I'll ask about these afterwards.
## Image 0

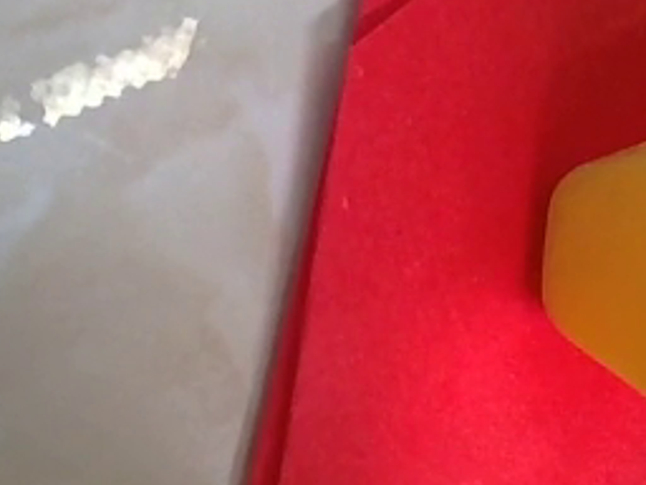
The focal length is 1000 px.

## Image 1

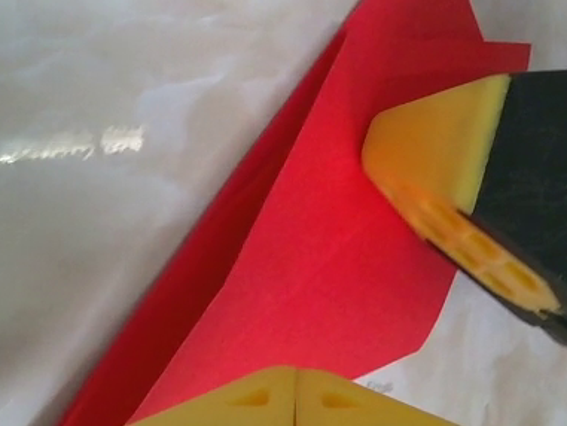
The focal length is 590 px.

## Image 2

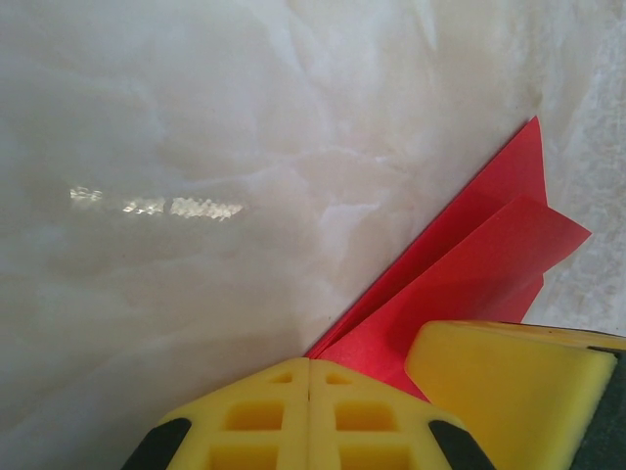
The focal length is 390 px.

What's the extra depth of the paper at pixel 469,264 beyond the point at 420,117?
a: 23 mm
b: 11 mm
a: 23 mm
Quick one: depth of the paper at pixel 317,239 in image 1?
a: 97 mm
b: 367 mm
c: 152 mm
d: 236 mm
c: 152 mm
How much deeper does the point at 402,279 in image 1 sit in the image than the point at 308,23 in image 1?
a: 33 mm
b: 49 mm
a: 33 mm
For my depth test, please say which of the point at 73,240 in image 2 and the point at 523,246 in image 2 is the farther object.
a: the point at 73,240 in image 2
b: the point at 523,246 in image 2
b: the point at 523,246 in image 2
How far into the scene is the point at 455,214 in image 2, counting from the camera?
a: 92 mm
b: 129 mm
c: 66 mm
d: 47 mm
b: 129 mm
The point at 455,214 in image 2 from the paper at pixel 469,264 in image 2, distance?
20 mm
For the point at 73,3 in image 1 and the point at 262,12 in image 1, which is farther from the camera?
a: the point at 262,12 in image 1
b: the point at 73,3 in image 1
a: the point at 262,12 in image 1
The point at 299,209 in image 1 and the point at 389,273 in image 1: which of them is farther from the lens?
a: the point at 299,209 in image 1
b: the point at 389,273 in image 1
b: the point at 389,273 in image 1
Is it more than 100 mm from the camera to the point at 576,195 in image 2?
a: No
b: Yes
b: Yes
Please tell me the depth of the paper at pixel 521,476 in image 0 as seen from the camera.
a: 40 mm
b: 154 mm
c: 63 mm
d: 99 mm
d: 99 mm
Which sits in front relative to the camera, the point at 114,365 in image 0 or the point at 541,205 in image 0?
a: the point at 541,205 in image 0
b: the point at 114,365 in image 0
b: the point at 114,365 in image 0
